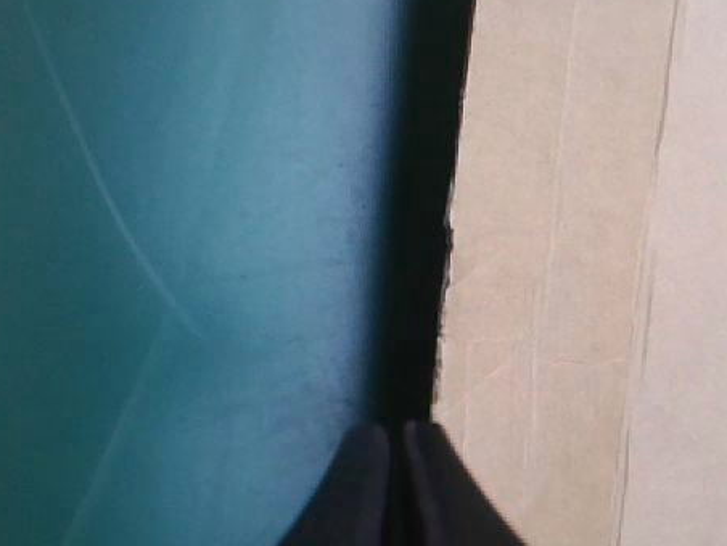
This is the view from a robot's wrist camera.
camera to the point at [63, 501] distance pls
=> 23.3 centimeters
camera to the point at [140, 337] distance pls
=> 23.6 centimeters
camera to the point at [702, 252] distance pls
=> 29.4 centimeters
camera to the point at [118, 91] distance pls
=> 23.1 centimeters
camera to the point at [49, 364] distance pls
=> 22.9 centimeters
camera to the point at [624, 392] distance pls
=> 28.3 centimeters
